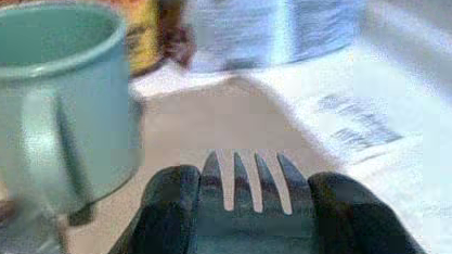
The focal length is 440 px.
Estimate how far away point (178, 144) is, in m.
0.257
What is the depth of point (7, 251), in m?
0.180
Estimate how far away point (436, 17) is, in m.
0.297
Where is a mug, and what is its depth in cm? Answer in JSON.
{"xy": [39, 67], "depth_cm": 16.8}
